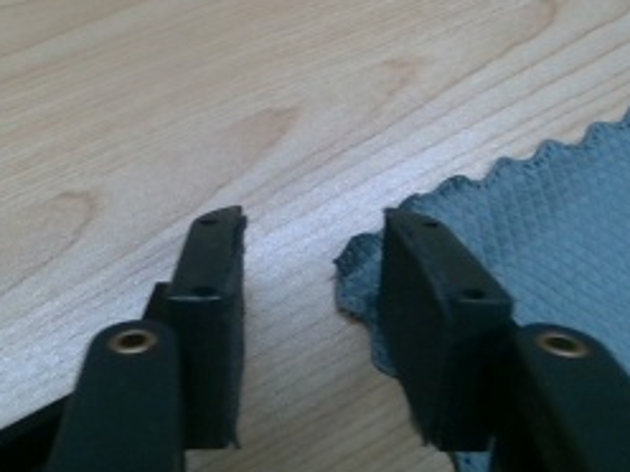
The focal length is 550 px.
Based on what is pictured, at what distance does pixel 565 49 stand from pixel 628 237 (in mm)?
54

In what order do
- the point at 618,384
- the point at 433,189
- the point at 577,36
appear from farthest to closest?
the point at 577,36 > the point at 433,189 > the point at 618,384

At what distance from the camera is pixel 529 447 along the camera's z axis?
6.6cm

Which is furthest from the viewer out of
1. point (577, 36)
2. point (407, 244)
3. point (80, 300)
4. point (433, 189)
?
point (577, 36)

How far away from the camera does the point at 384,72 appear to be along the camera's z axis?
14.1 cm

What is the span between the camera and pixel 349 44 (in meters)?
0.144

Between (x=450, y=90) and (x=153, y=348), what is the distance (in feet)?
0.344

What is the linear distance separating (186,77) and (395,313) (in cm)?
8.1

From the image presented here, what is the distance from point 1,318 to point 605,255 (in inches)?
4.99

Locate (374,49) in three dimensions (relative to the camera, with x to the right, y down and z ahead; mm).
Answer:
(15, -49, 144)

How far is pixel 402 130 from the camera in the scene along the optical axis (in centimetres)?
13.4

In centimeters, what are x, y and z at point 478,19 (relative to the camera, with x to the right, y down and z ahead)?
(4.4, -5.9, 15.2)

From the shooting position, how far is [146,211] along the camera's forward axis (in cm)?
11.7

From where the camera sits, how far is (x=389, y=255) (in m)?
0.092

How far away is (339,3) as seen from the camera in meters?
0.150

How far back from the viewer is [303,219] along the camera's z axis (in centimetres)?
12.1

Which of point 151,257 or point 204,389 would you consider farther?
point 151,257

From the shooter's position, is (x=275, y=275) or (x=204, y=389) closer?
(x=204, y=389)

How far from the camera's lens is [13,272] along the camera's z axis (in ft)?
0.353

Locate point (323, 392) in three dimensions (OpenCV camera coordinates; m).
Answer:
(0.001, 0.029, 0.105)

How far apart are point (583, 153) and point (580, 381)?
86 mm

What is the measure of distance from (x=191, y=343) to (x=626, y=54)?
0.460ft
